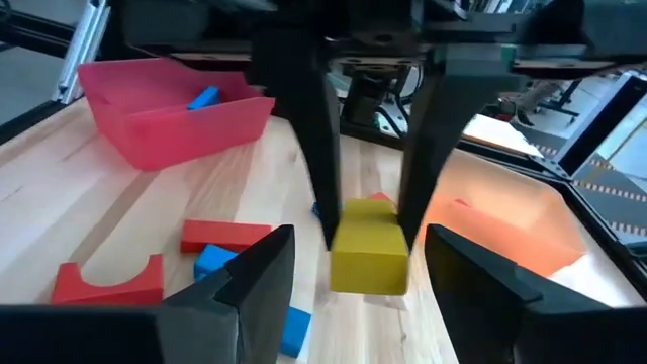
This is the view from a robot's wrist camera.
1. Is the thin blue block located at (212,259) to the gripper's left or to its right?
left
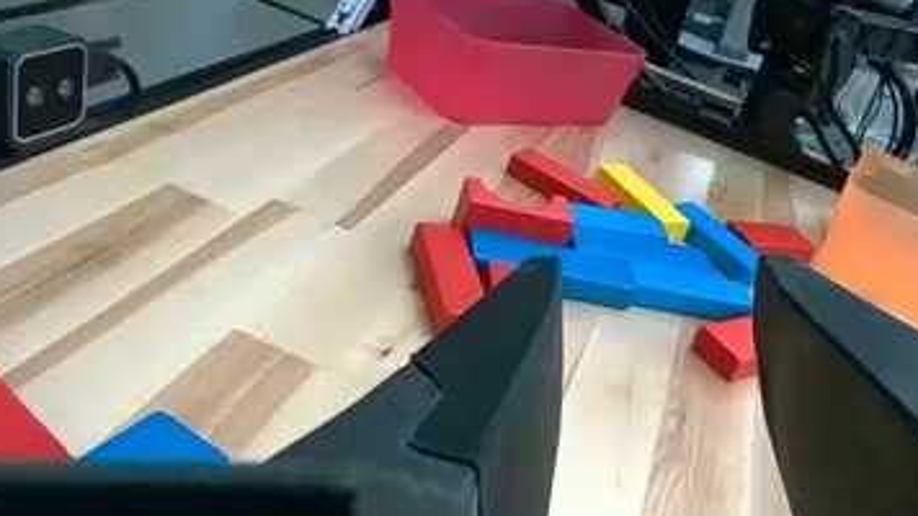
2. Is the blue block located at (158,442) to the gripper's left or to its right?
left
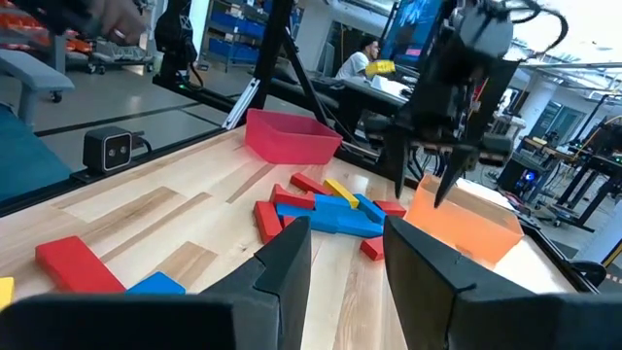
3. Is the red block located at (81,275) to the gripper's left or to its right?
left
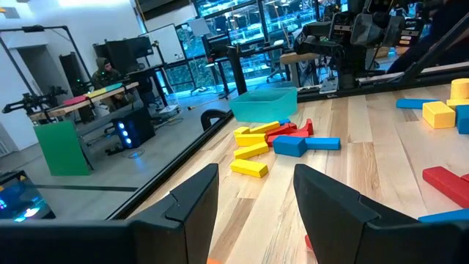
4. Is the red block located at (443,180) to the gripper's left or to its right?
right
